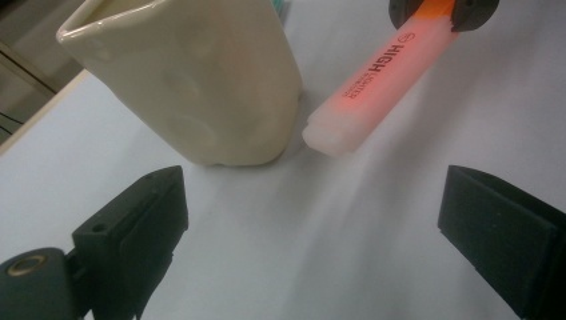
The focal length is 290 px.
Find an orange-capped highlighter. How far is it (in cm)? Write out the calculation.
Position in the image: (350, 114)
Opposite edges: (368, 61), (403, 95)
Size in the image = √((403 - 368)² + (95 - 61)²) = 49 px
Actual size ≈ 2.1 cm
Depth = focal length · actual size / size in the image = 290 · 2.1 / 49 = 12.4 cm
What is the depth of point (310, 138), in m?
0.12
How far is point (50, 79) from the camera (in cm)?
124.1
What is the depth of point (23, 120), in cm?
118.5
